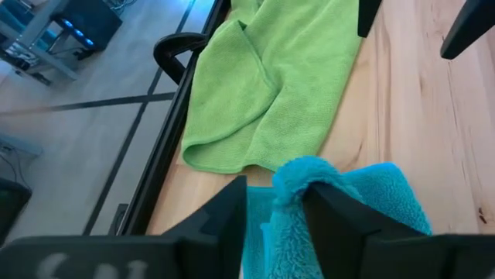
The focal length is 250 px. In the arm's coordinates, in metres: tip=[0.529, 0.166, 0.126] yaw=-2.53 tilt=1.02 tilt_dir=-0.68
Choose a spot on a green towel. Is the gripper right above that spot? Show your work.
Green towel: at (275, 61)
Going straight down, the gripper lands at: (326, 245)
Error right in the picture ≈ -0.022 m
Error up in the picture ≈ 0.216 m
Picture right, in the arm's axes = (cos(yaw), sin(yaw)) = (cos(-2.53), sin(-2.53)) = (-0.819, -0.574)
Picture up, in the arm's axes = (-sin(yaw), cos(yaw)) = (0.574, -0.819)
Move = error right × picture right + error up × picture up = -0.022 × (-0.819, -0.574) + 0.216 × (0.574, -0.819) = (0.142, -0.164) m
New position = tip + move = (0.529, 0.166) + (0.142, -0.164) = (0.671, 0.002) m
Distance to move = √(0.142² + (-0.164)²) = 0.217 m
Lined up (within 0.02 m)? 0.217 ≥ 0.02, so no
